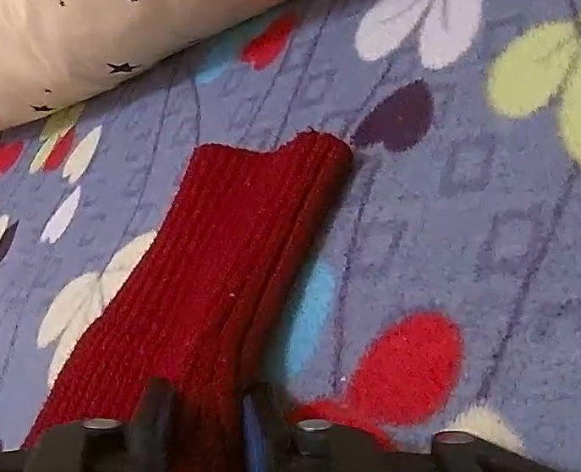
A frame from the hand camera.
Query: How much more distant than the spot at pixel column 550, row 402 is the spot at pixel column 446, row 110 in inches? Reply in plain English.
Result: Relative to the camera, the spot at pixel column 446, row 110 is deeper than the spot at pixel column 550, row 402 by 2.7 in.
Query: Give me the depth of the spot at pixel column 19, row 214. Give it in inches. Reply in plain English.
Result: The image puts the spot at pixel column 19, row 214 at a depth of 15.8 in.
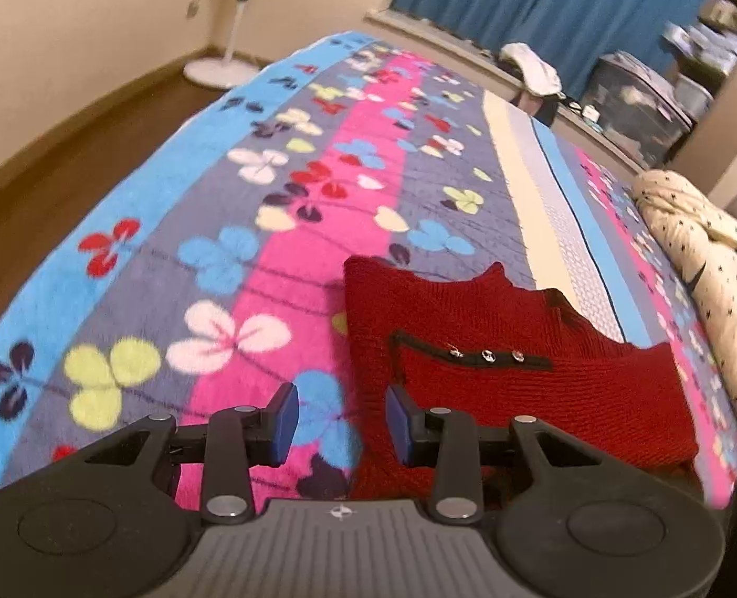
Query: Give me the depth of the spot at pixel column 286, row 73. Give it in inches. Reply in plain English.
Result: The image puts the spot at pixel column 286, row 73 at a depth of 25.1 in.
